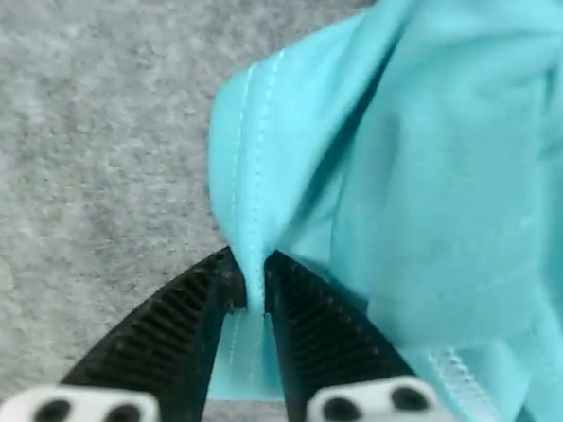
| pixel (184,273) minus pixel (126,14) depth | 24 mm |
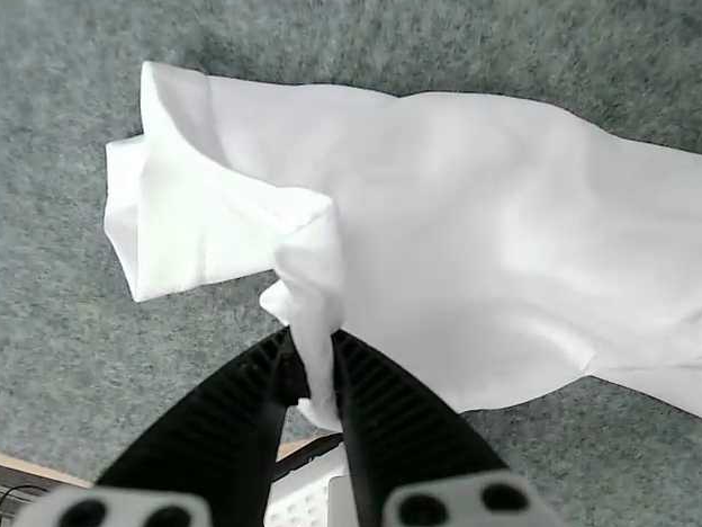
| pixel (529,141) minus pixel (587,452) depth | -86 mm |
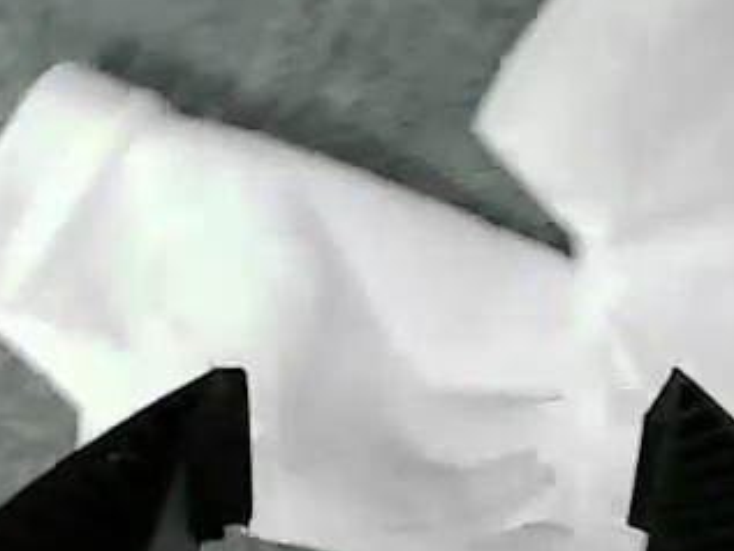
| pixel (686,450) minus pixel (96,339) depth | -101 mm |
